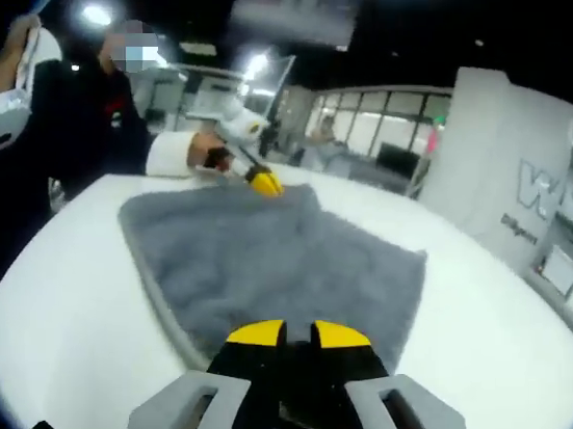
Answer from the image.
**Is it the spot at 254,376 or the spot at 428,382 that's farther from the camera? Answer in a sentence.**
It's the spot at 428,382.

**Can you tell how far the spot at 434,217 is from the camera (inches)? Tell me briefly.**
20.2 inches from the camera.

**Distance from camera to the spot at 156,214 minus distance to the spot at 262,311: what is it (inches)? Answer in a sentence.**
Depth difference is 2.9 inches.

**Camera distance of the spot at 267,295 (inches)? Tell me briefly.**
Close to 5.7 inches.

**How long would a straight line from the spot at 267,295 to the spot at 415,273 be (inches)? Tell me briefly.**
Roughly 7.0 inches in a straight line.

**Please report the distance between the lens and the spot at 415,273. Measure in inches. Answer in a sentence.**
The spot at 415,273 sits about 8.5 inches away.

